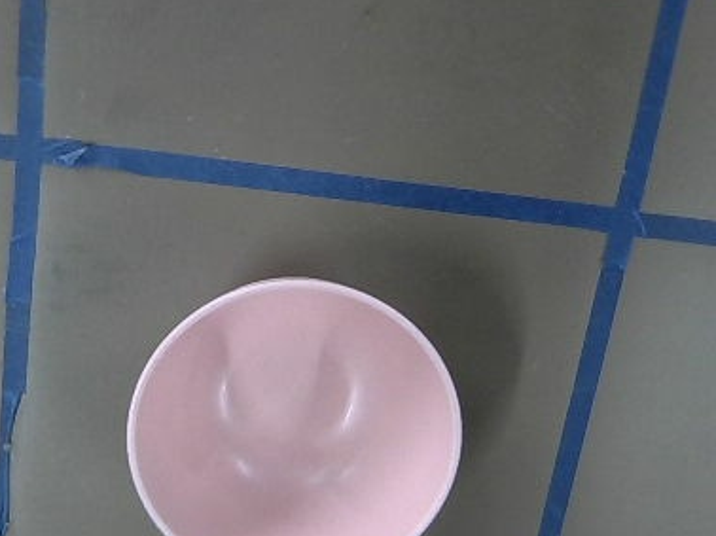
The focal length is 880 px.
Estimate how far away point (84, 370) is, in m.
0.36
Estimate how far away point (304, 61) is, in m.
0.33
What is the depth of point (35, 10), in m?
0.32
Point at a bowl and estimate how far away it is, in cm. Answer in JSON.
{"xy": [294, 413], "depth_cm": 36.6}
